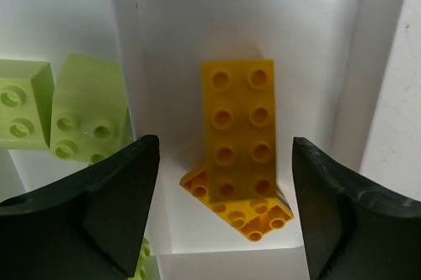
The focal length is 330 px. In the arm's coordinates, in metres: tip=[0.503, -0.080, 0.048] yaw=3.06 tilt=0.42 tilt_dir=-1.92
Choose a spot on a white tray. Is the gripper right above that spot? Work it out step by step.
White tray: at (361, 53)
Going straight down, the gripper lands at: (223, 143)
Error right in the picture: about 0.070 m
Error up in the picture: about 0.033 m
Picture right, in the arm's axes = (cos(yaw), sin(yaw)) = (cos(3.06), sin(3.06)) = (-0.997, 0.082)
Picture up, in the arm's axes = (-sin(yaw), cos(yaw)) = (-0.082, -0.997)
Move = error right * picture right + error up * picture up = 0.070 * (-0.997, 0.082) + 0.033 * (-0.082, -0.997) = (-0.072, -0.027) m
New position = tip + move = (0.503, -0.080) + (-0.072, -0.027) = (0.431, -0.107) m
Length of the move = sqrt((-0.072)^2 + (-0.027)^2) = 0.077 m
Lined up (within 0.02 m)? 0.077 >= 0.02, so no
